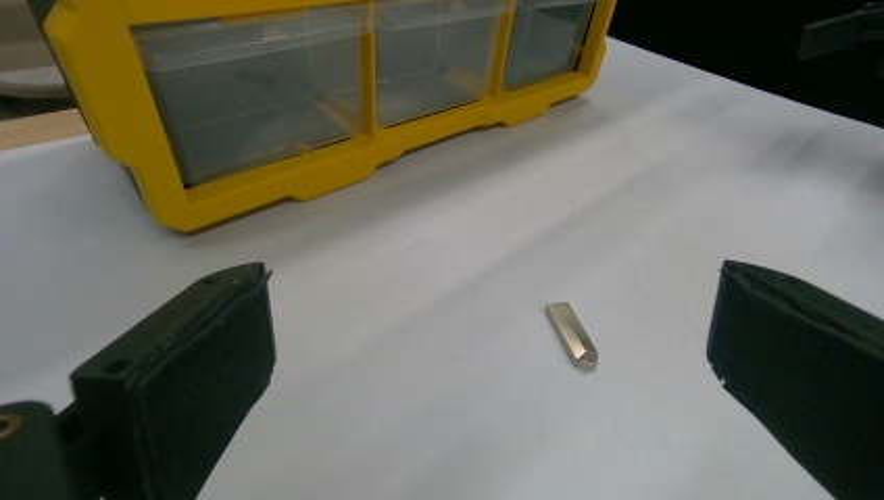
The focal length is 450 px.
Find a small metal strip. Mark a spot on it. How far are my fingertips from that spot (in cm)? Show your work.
Where the fingertips would meet: at (480, 280), depth: about 11.4 cm
Small metal strip: at (578, 346), depth: about 21.4 cm
Ahead = object depth - fingertip depth = 21.4 - 11.4 = 10.0 cm
Right of the fingertips: about 5.5 cm
Down from the fingertips: about 3.8 cm
Straight-line distance = sqrt(ahead^2 + right^2 + down^2) = sqrt(10.0^2 + 5.5^2 + 3.8^2) = 12.0 cm
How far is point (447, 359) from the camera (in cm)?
20.5
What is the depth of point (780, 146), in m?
0.403
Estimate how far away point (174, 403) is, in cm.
6.3
